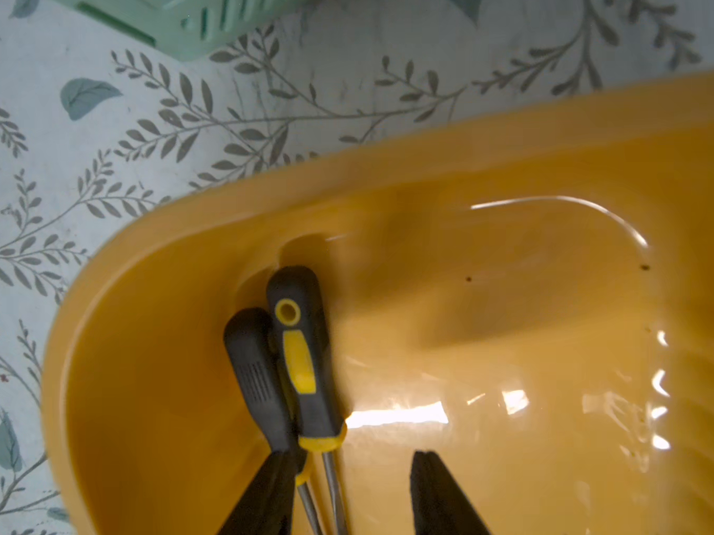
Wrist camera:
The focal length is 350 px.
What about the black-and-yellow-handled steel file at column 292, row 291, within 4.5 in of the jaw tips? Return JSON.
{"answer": true}
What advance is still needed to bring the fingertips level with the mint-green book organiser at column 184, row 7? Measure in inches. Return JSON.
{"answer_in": 1.7}
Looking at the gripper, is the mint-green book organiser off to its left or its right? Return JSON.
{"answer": "left"}
